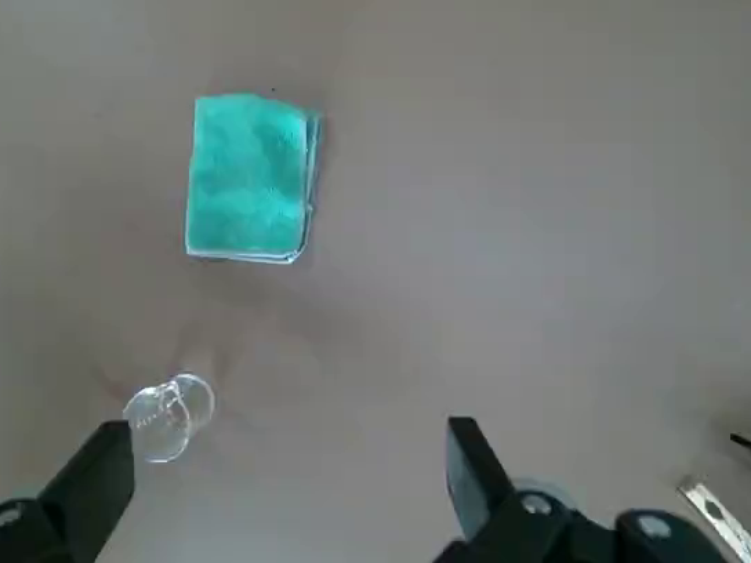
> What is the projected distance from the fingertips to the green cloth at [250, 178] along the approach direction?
~34 cm
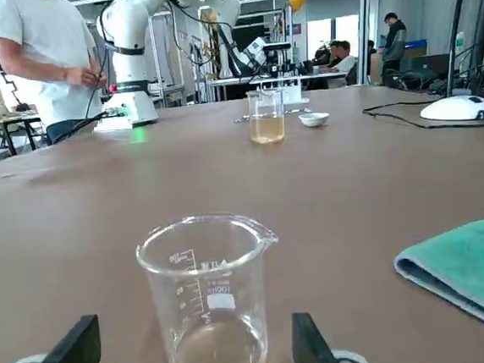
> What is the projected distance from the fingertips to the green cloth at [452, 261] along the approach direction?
~6 cm
